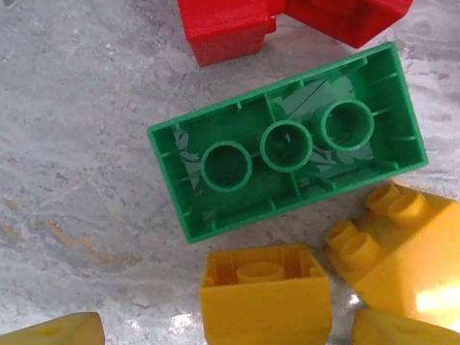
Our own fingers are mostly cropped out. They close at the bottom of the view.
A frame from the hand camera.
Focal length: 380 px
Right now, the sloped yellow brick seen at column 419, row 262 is 51 millimetres from the gripper tips.
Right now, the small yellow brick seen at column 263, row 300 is 12 millimetres from the gripper tips.
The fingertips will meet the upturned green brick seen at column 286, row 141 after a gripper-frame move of 17 millimetres right, 37 millimetres up and 36 millimetres forward.
